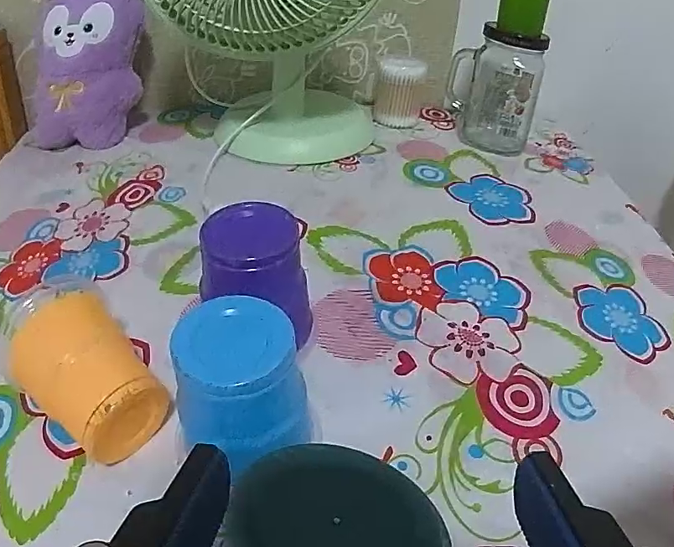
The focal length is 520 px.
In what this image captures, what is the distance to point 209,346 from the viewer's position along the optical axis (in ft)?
0.675

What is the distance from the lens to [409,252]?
39.2 centimetres

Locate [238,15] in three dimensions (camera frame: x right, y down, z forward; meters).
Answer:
(-0.081, -0.210, 0.377)

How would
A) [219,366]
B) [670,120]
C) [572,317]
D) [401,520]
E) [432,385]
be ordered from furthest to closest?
[670,120]
[572,317]
[432,385]
[219,366]
[401,520]

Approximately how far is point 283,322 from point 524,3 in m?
0.435

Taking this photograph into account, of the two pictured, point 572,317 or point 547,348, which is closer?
point 547,348

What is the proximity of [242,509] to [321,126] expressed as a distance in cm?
45.2

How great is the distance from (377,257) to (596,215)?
0.791ft

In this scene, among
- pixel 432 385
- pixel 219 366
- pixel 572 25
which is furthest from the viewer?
pixel 572 25

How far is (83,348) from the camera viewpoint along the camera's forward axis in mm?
229

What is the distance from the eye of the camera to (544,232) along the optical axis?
42.7 centimetres

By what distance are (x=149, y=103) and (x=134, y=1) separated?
0.499 ft

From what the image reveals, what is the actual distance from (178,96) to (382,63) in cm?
25.7

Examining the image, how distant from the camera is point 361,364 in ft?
0.996

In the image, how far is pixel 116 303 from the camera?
0.336 meters

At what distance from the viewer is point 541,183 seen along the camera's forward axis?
50.0 centimetres

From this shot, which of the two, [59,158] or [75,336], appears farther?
[59,158]

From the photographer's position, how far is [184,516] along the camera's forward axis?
82 mm

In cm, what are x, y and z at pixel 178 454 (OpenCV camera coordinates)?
(-8.4, 9.3, 25.0)

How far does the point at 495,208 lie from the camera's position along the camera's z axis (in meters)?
0.452

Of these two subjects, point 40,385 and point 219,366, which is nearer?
point 219,366

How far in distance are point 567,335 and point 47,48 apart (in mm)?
579

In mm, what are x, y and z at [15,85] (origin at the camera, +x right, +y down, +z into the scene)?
(-413, -250, 539)
